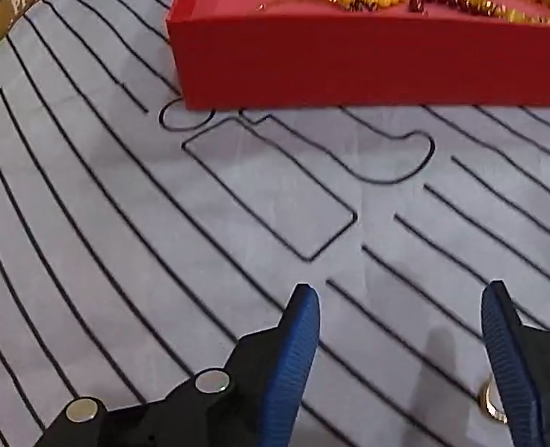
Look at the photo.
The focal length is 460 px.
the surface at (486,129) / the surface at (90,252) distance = 17.6 centimetres.
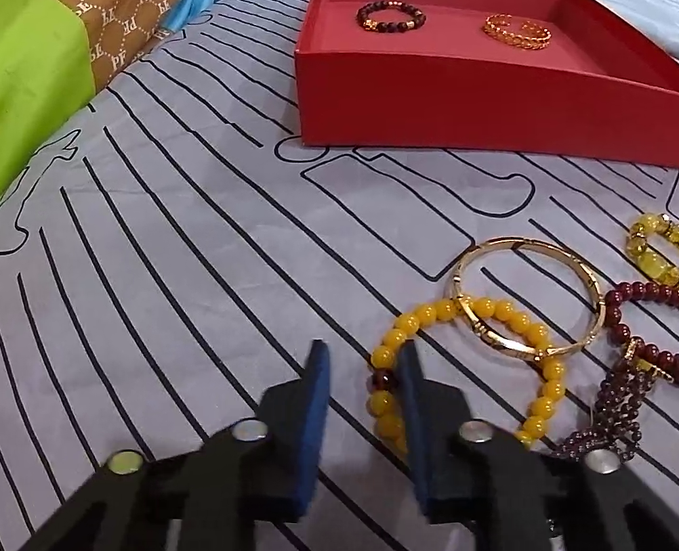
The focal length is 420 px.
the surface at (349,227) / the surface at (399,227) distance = 2.0 centimetres.
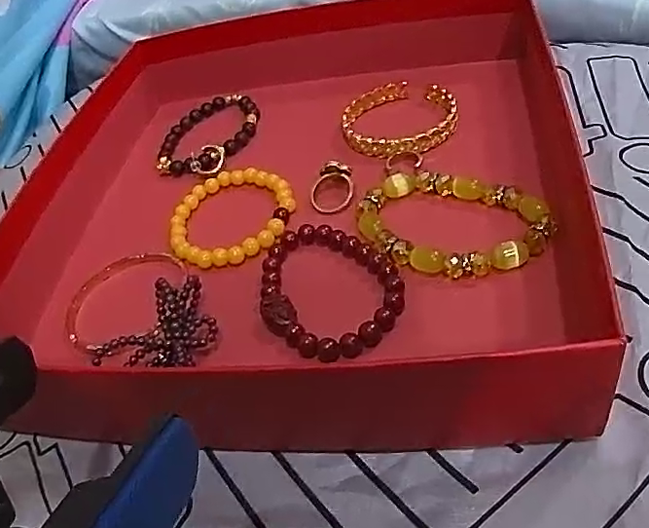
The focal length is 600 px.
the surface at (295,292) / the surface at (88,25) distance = 36.4 centimetres.
